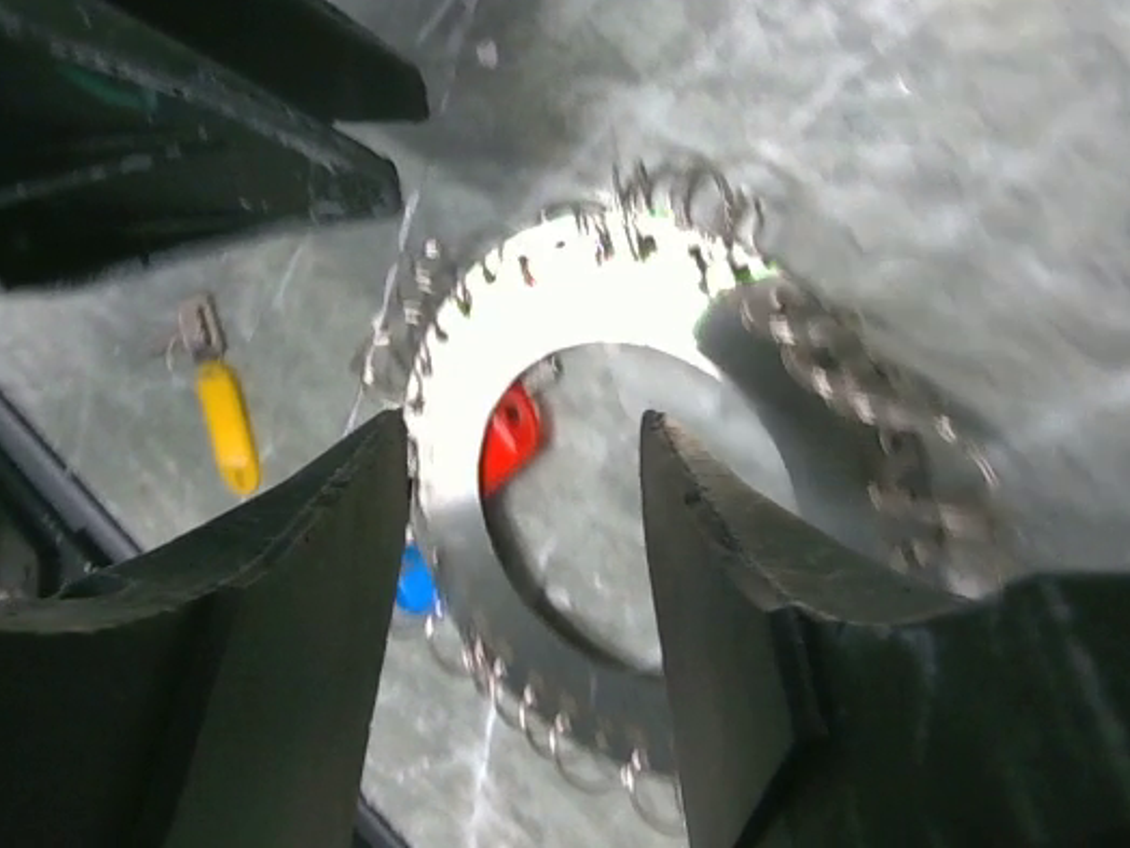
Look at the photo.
the yellow key or the red tag at pixel column 514, row 443 in front ... The red tag
estimated width of the red tag at pixel column 514, row 443 ... 1.4 cm
estimated depth of the blue cap ... 25.9 cm
the yellow key at pixel column 216, row 383 → the blue cap at pixel column 417, row 594 length ... 10.4 cm
